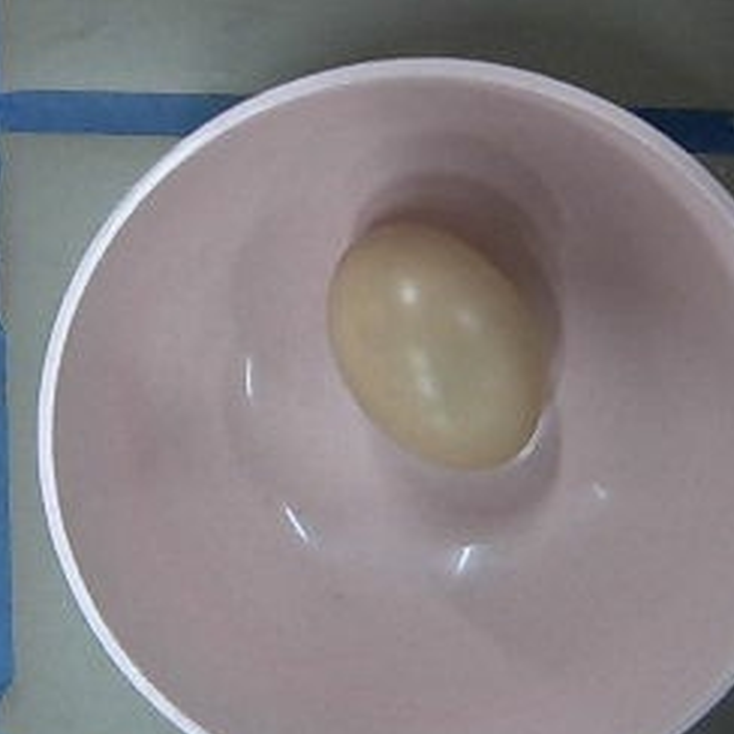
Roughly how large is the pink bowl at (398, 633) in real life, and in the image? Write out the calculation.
Real size ≈ 14.9 cm
Opposite edges: (158, 166), (705, 712)
Size in the image = √((705 - 158)² + (712 - 166)²) = 773 px
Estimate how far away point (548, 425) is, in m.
0.320
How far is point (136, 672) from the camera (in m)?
0.273
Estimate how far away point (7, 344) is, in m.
0.330
